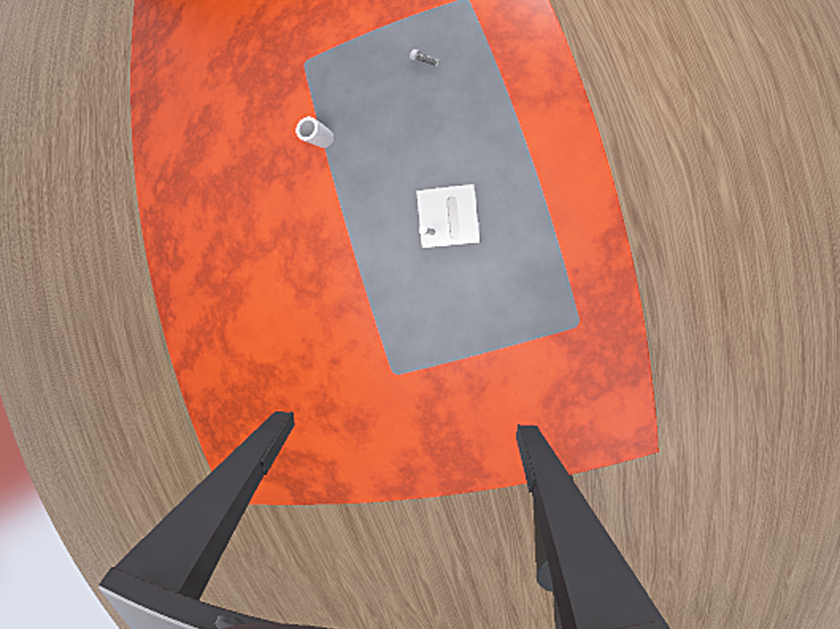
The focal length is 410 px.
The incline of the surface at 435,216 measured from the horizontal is 0 deg.
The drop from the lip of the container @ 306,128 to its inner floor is 5.0 centimeters.
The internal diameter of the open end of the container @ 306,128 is 2.3 centimeters.
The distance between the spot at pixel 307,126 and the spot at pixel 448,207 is 20.9 centimeters.
